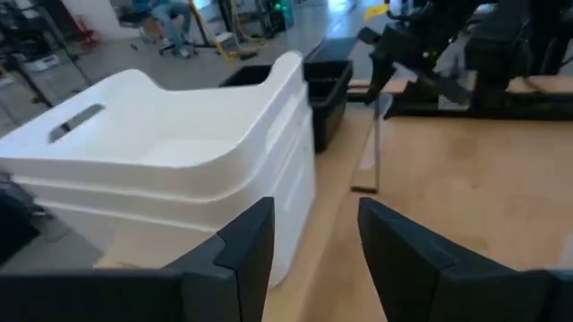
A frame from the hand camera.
Looking through the camera, pixel column 235, row 34 is about 403.1 cm away.
Along the camera's viewing axis, pixel column 390, row 274 is 7.9 cm out.
Seen from the camera, pixel column 105, row 116 lies at a depth of 26.1 cm.
For pixel column 341, row 119 versus pixel column 476, row 79, closer to the camera is pixel column 341, row 119.
Looking at pixel column 387, row 257 and pixel column 536, row 174, the camera sits closer to pixel column 387, row 257.
